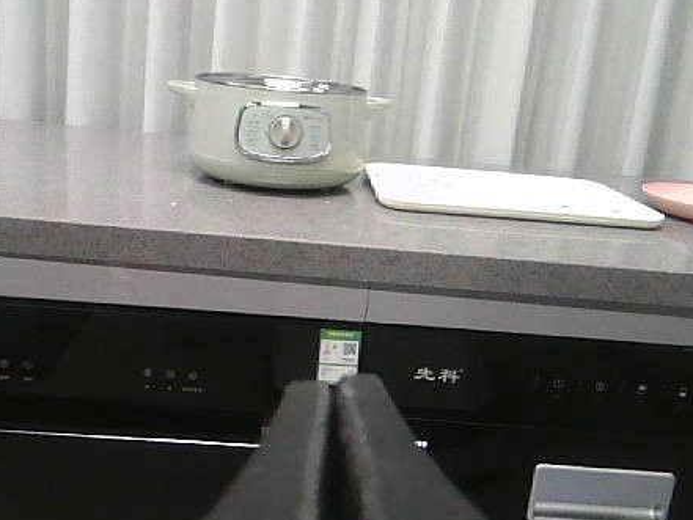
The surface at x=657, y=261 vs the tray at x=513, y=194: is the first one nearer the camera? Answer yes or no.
Yes

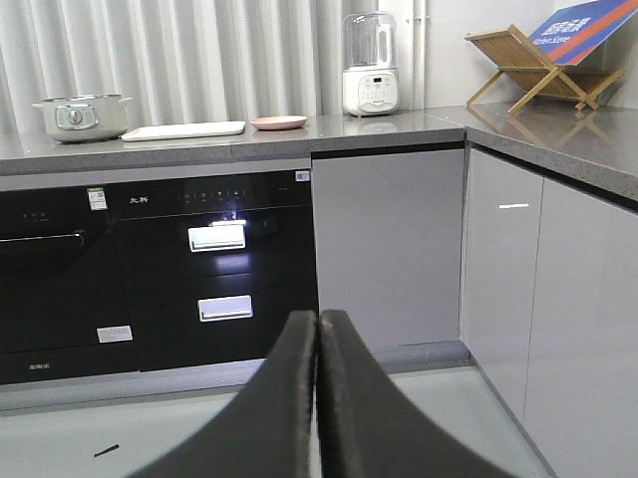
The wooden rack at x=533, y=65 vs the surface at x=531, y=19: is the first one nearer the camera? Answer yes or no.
Yes

